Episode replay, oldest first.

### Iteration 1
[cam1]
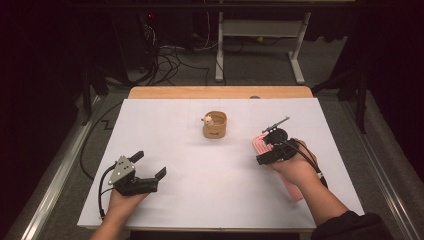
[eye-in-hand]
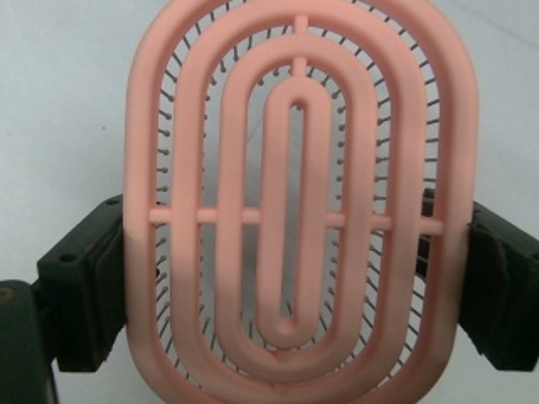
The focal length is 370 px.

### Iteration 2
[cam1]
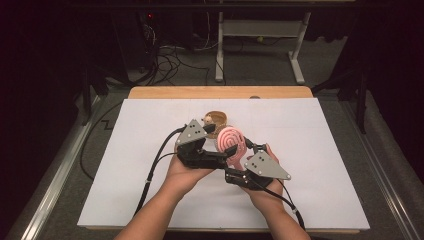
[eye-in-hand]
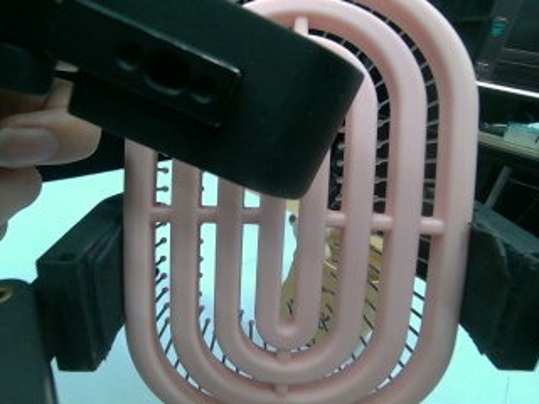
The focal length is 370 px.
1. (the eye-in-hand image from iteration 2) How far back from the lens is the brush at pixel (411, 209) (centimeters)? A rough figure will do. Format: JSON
{"answer_cm": 7}
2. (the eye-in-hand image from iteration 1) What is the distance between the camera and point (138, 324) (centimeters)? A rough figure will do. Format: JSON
{"answer_cm": 7}
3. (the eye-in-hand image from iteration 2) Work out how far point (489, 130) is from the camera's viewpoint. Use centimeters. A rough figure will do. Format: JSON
{"answer_cm": 129}
